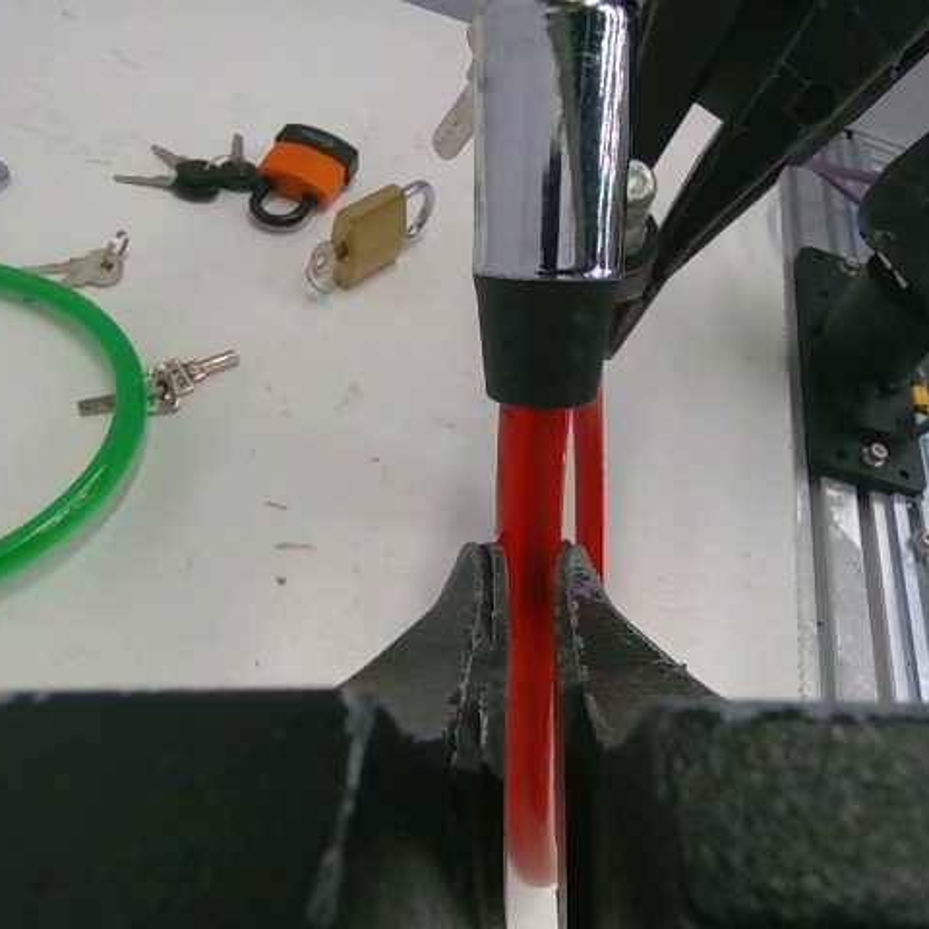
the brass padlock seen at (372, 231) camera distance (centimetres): 39.0
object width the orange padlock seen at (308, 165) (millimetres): 43
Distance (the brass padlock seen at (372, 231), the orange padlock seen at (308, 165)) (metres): 0.075
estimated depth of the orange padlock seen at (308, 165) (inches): 16.7
